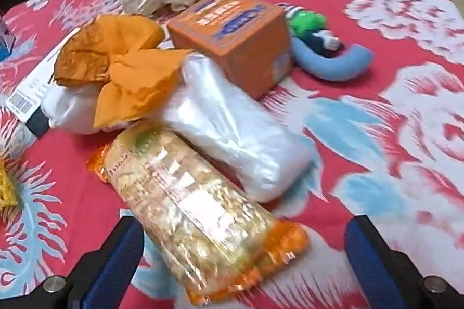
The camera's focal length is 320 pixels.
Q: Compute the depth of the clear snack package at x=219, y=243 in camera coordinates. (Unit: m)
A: 0.117 meters, roughly.
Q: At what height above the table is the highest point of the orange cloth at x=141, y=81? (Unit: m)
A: Its top is 0.049 meters up.
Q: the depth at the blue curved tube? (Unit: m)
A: Its depth is about 0.159 meters.
